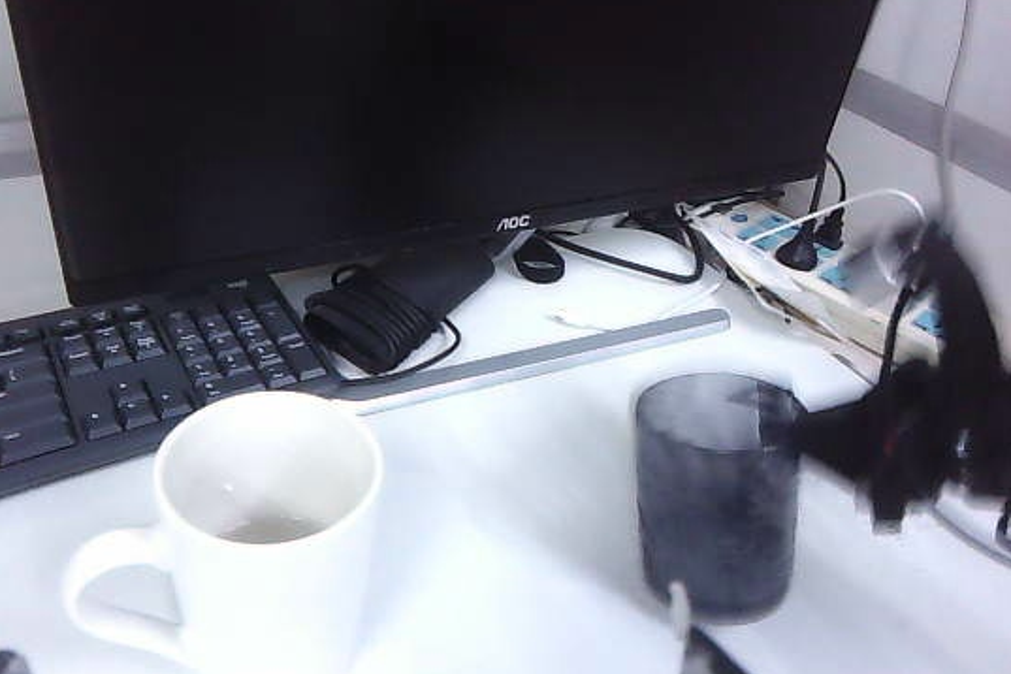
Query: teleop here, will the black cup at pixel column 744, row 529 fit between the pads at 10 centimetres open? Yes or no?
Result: Yes
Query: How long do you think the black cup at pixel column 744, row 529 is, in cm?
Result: 11.8 centimetres
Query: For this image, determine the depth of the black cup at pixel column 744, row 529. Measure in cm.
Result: 38.5 centimetres
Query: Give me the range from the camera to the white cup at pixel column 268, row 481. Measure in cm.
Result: 37.7 centimetres
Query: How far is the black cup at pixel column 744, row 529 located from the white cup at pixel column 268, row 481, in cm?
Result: 21.4 centimetres
